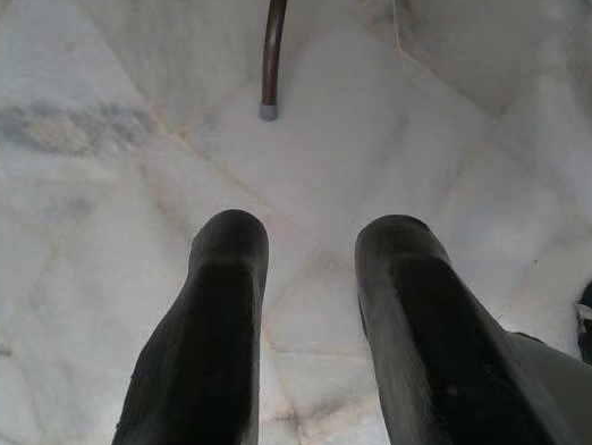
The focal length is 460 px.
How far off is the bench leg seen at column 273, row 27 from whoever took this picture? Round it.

22 inches.

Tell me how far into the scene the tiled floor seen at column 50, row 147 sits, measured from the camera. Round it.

27 inches.

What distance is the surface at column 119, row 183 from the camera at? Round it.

27 inches.

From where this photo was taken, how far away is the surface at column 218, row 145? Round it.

26 inches.

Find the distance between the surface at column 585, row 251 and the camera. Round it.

24 inches.

